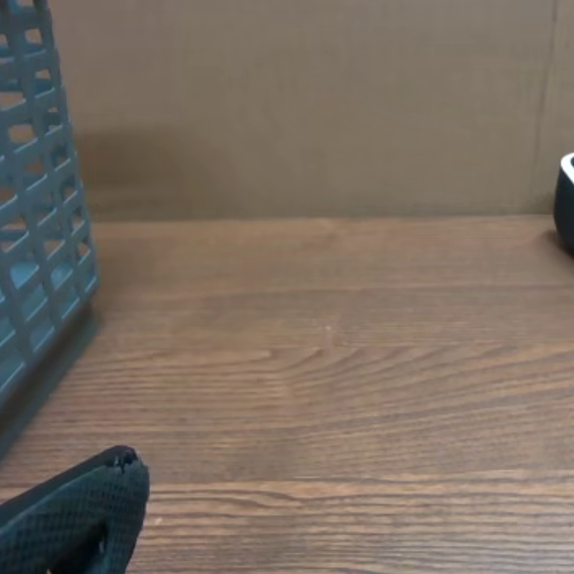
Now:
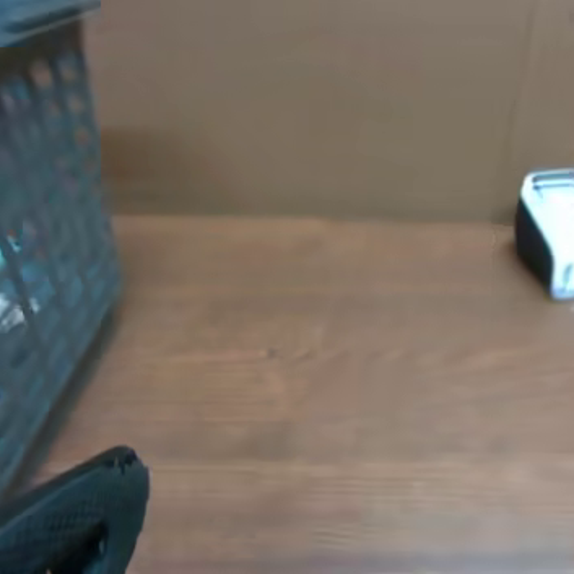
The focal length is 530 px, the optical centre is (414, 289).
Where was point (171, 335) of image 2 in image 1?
[158, 338]
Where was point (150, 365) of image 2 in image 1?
[130, 370]
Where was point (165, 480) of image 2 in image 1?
hidden
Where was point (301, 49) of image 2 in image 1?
[305, 27]
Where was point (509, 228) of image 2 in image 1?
[548, 216]
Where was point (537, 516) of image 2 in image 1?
out of view
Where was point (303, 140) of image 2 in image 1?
[310, 130]
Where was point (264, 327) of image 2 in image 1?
[266, 326]
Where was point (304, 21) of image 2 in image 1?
out of view
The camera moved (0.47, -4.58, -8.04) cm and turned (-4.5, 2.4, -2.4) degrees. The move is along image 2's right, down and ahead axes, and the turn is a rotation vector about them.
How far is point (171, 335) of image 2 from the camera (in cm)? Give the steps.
Match in image 1: (158, 338)
Lens distortion: small
Corrected for the turn = (158, 338) rotated by (4.5, -2.4, 2.4) degrees = (130, 285)
Parallax in y = 285 - 335 = -50 px
Pixels from centre = 285 - 289 = -4 px
Depth = (focal length * move down - pixels from centre * move ahead) / parallax = (530 * (-4.58) - (-4) * (-8.04)) / (-50) = (-2427.4 - 32.16) / (-50) = -2459.56 / (-50) = 49.2 cm
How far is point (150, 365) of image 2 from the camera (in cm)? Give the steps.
Match in image 1: (130, 370)
Lens distortion: small
Corrected for the turn = (130, 370) rotated by (4.5, -2.4, 2.4) degrees = (101, 317)
Parallax in x = 101 - 150 = -49 px
Pixels from centre = 101 - 414 = -313 px
Depth = (focal length * move right - pixels from centre * move ahead) / parallax = (530 * 0.47 - (-313) * (-8.04)) / (-49) = (249.1 - 2516.52) / (-49) = -2267.42 / (-49) = 46.3 cm
